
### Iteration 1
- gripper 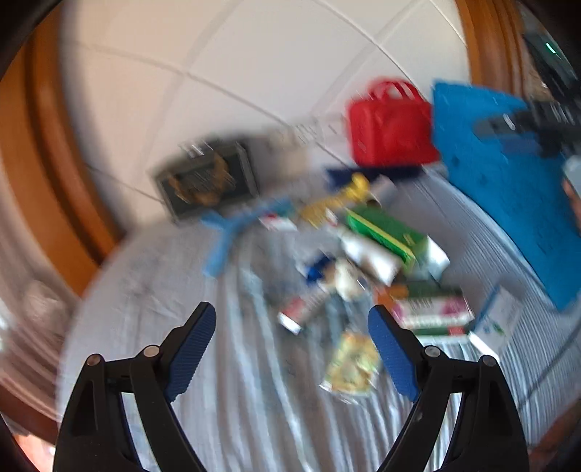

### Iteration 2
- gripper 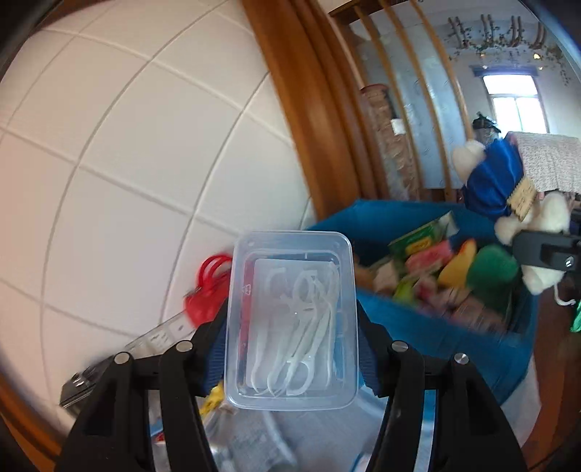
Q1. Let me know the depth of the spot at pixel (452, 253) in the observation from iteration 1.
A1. 33.3 centimetres

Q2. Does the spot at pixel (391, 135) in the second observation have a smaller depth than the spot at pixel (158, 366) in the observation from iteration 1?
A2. No

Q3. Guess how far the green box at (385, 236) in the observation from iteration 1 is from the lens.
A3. 33.0 centimetres

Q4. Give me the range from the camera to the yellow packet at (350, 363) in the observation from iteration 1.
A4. 22.5 centimetres

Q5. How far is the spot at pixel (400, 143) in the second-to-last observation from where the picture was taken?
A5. 51.7 centimetres

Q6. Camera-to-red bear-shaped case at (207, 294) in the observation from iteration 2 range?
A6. 54.9 centimetres

